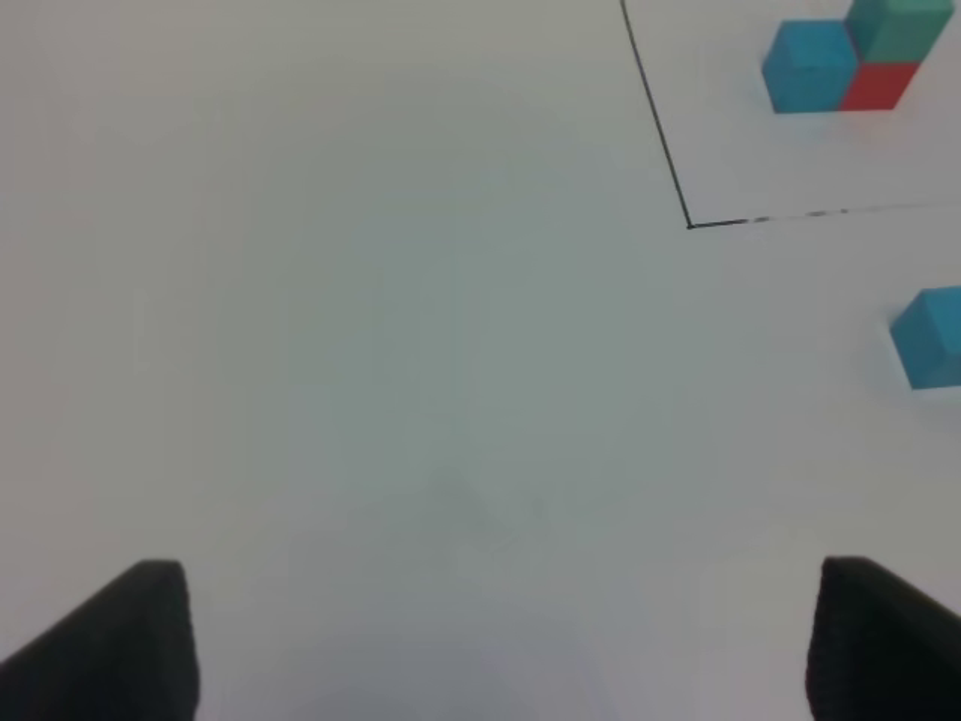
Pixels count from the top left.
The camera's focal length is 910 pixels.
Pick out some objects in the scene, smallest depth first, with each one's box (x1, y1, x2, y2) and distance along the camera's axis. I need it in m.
1. blue cube: [890, 287, 961, 389], 0.471 m
2. blue cube: [763, 20, 859, 113], 0.552 m
3. red cube: [839, 63, 920, 111], 0.568 m

